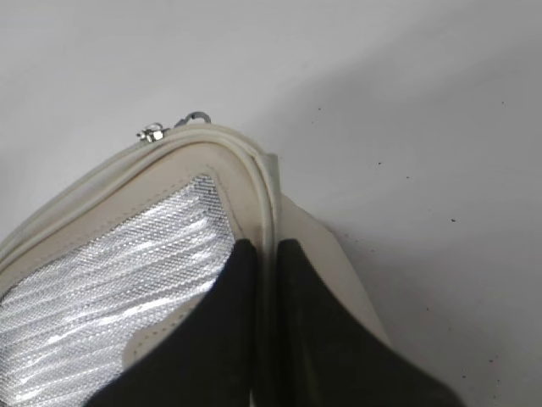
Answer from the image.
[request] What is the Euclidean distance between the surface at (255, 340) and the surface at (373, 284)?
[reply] Estimated: 139 mm.
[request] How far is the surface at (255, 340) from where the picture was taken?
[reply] Depth: 96 mm.
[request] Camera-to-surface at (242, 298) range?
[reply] Depth: 87 mm.
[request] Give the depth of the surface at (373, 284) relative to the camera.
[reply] The camera is 221 mm from the surface at (373, 284).
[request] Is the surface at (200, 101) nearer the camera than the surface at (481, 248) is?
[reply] No
